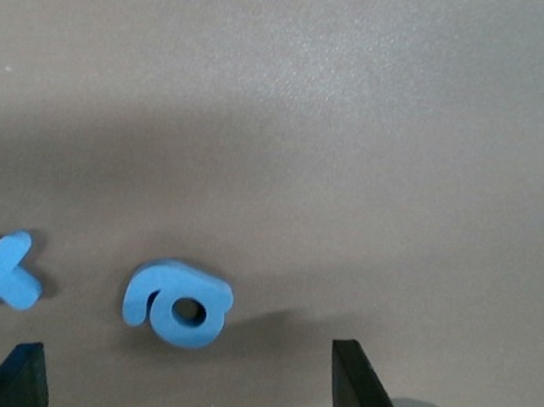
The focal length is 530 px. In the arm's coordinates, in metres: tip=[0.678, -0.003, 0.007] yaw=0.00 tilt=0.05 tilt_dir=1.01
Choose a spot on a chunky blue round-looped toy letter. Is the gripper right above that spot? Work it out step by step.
Chunky blue round-looped toy letter: at (163, 282)
Going straight down, the gripper lands at: (188, 345)
Gap right in the picture: about -0.008 m
Gap up in the picture: about 0.021 m
Picture right, in the arm's axes = (cos(yaw), sin(yaw)) = (cos(0.00), sin(0.00)) = (1.000, 0.000)
Picture up, in the arm's axes = (-sin(yaw), cos(yaw)) = (0.000, 1.000)
Move = gap right * picture right + gap up * picture up = -0.008 * (1.000, 0.000) + 0.021 * (0.000, 1.000) = (-0.008, 0.021) m
New position = tip + move = (0.678, -0.003) + (-0.008, 0.021) = (0.670, 0.018) m
Distance to move = sqrt((-0.008)^2 + 0.021^2) = 0.022 m
Lined up (within 0.02 m)? 0.022 >= 0.02, so no
